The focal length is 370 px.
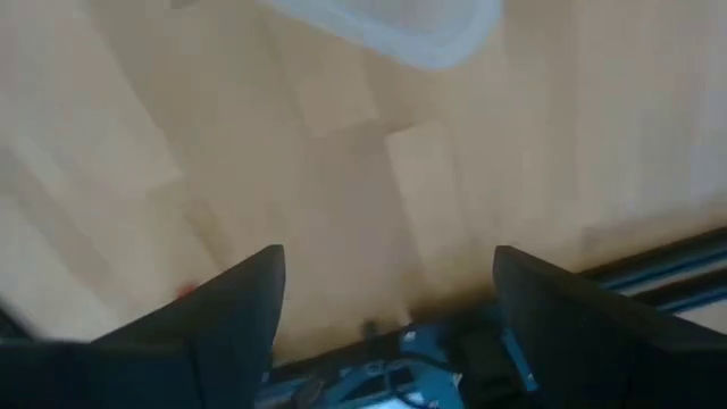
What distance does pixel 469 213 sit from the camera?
300 mm

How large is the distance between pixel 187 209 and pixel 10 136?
0.371 ft

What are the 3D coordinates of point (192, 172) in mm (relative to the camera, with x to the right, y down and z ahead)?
(-121, -23, 256)

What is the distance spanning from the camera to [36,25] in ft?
0.677

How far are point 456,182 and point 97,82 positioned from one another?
25.1 cm

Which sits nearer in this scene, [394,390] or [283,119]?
[283,119]

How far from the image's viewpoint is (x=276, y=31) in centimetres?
22.3

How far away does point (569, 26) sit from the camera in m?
0.243

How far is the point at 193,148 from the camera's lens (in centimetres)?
24.9

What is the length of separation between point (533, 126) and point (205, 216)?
25.4 centimetres

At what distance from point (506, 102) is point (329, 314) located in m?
0.228

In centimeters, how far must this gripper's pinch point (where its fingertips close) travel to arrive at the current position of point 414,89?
17.2

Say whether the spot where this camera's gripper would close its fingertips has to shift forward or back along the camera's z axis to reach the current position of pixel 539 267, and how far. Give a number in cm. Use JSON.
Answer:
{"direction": "back", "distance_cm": 2.1}

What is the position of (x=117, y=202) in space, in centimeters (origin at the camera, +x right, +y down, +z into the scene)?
(-17.6, -0.1, 25.9)

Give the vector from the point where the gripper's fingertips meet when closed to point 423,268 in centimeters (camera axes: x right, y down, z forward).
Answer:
(4.1, 3.8, 21.1)

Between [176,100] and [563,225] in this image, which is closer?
[176,100]

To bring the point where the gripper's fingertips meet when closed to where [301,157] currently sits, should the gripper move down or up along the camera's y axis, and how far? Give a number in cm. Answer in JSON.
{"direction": "up", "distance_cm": 5.2}

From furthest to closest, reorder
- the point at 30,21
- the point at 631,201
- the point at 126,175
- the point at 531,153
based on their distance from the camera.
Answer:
the point at 631,201
the point at 531,153
the point at 126,175
the point at 30,21

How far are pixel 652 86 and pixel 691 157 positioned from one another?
0.083m

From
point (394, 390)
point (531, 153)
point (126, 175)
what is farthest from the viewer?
point (394, 390)

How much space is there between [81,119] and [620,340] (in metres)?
0.292

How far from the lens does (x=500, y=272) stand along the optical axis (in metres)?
0.103

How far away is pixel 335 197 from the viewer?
0.279m

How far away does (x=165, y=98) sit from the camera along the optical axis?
0.761 feet

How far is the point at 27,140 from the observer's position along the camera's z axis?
9.19 inches

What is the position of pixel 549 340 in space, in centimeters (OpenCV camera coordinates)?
(4.2, 3.0, 8.1)

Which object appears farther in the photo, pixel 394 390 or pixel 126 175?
pixel 394 390
